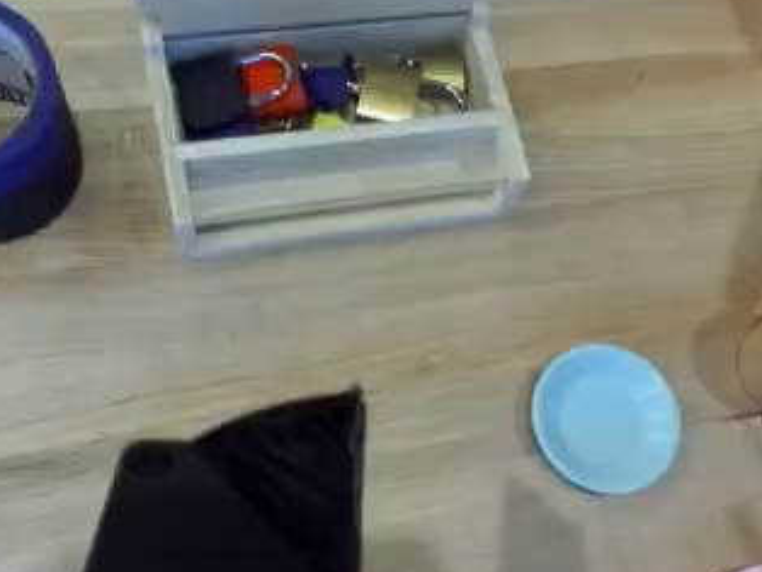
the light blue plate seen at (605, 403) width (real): 79 mm.
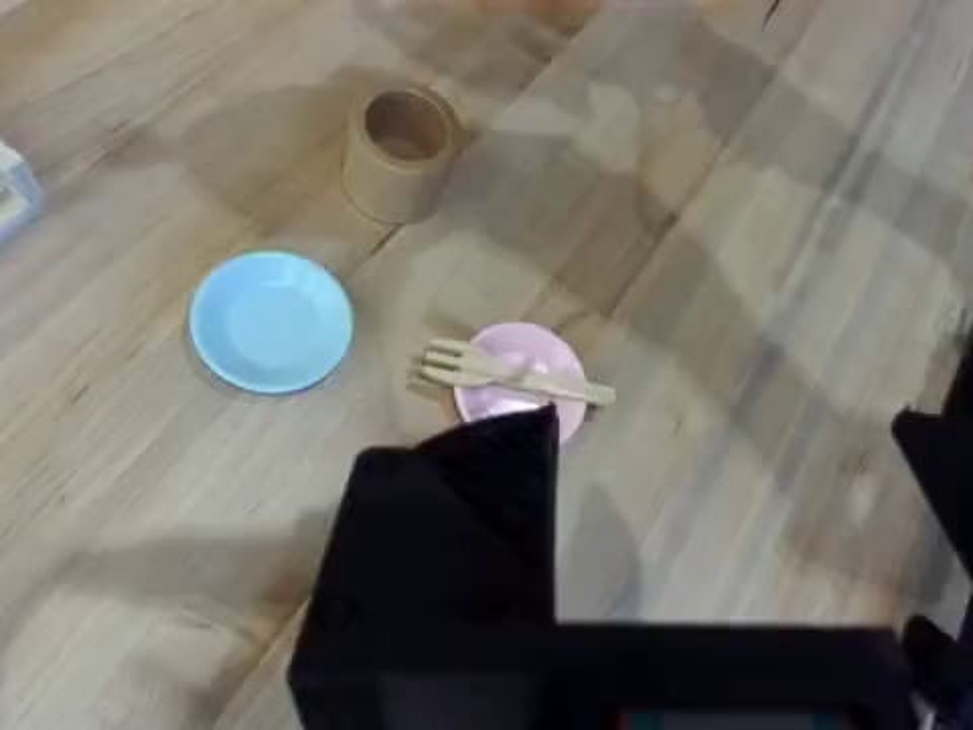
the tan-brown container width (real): 55 mm.
